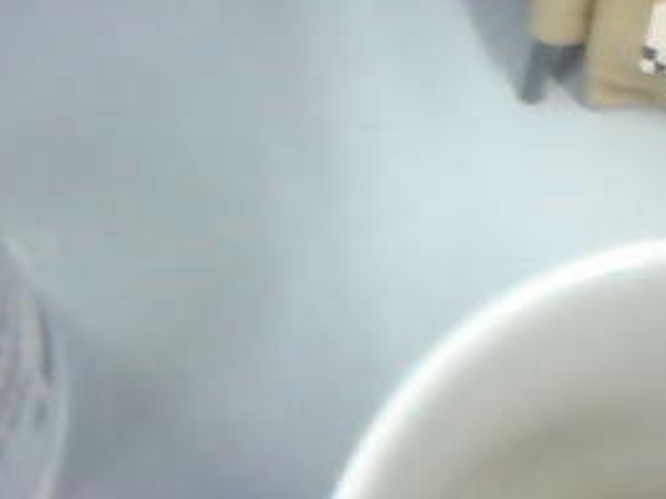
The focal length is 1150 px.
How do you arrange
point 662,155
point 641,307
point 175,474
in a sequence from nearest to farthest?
point 641,307 → point 175,474 → point 662,155

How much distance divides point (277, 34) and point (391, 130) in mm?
40

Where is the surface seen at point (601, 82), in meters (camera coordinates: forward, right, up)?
(0.261, 0.062, 0.039)

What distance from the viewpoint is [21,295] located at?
0.716 feet

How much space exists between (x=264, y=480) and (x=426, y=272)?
2.17 inches

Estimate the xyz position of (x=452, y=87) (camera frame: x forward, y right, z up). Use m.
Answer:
(0.273, 0.028, 0.039)

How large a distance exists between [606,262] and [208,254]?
0.150 meters

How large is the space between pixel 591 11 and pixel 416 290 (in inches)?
2.97

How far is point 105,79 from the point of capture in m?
0.279

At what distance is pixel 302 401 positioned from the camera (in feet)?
0.784

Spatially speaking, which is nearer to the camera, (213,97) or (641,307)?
(641,307)

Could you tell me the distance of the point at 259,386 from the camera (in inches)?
9.49

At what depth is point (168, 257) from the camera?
0.256 meters

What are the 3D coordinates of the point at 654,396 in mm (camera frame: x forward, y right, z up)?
(143, 41, -19)

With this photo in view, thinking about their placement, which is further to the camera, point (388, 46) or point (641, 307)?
point (388, 46)

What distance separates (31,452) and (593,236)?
12.2cm

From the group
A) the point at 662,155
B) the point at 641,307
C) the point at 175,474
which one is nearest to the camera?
the point at 641,307

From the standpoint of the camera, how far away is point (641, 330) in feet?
0.416

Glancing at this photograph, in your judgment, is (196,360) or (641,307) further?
(196,360)

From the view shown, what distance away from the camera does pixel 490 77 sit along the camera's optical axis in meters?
0.274

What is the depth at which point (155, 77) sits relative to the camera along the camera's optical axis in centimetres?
27.8

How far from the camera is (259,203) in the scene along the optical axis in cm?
26.1
